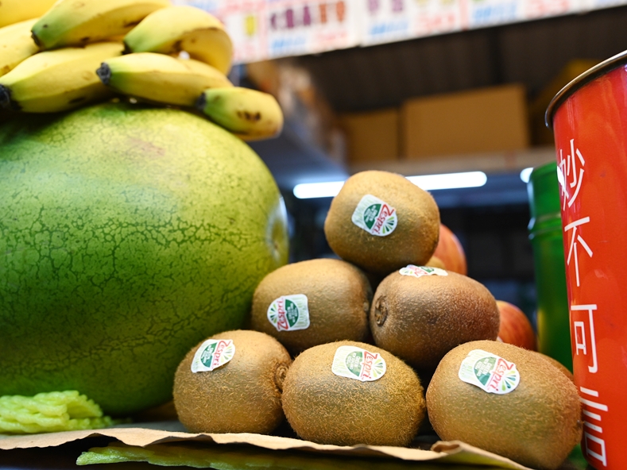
**Tell me how wide the kiwi fruit at column 353, row 398 is.**
5.7 cm

**How do the yellow banana at column 96, row 13 and the kiwi fruit at column 353, row 398 compare, which is closer to the camera?**
the kiwi fruit

